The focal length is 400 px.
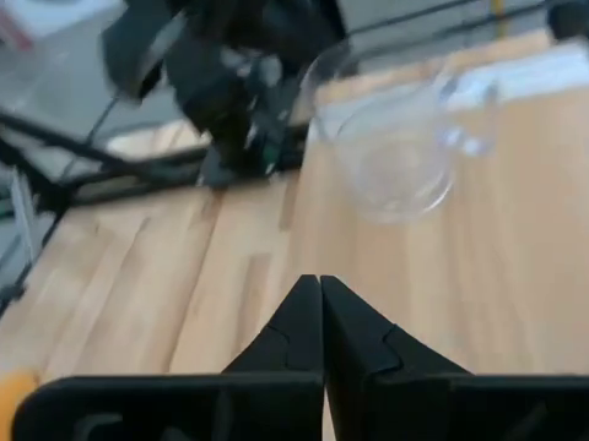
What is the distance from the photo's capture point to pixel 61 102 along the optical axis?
10.284ft

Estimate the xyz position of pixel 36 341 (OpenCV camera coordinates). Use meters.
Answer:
(-0.337, 0.158, 0.509)

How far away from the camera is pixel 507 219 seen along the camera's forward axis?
0.218 m

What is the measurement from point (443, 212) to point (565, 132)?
0.289ft

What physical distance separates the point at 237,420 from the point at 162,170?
1.981 ft

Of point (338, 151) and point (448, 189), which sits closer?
point (448, 189)

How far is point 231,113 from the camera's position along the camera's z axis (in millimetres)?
492

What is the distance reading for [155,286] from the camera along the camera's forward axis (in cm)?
49.5

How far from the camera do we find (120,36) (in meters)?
0.179

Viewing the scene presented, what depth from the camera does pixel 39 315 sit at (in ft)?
1.772

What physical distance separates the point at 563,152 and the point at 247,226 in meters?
0.349

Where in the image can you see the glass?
(395,135)

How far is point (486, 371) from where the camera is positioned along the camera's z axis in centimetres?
17.6

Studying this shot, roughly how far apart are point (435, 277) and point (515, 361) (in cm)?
5.4

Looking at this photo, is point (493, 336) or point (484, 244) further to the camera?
point (484, 244)

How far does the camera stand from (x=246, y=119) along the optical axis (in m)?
0.512

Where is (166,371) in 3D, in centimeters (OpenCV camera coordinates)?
(-13.3, 15.7, 40.9)
